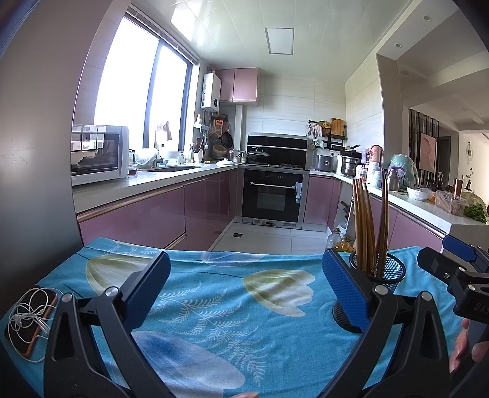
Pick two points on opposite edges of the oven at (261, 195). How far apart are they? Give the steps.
Actual size ≈ 89.9 cm
Opposite edges: (238, 193), (305, 200)
Size in pixels = √((305 - 238)² + (200 - 193)²) = 67 px
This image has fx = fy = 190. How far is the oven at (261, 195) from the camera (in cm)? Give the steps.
Distance = focal length × actual size / size in pixels = 190 × 89.9 / 67 = 254.9 cm
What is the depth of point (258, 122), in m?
2.842
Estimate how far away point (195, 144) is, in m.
2.232
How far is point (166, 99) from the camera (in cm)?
182.3
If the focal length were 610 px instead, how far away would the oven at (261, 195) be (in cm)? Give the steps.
Distance = focal length × actual size / size in pixels = 610 × 89.9 / 67 = 818.5 cm
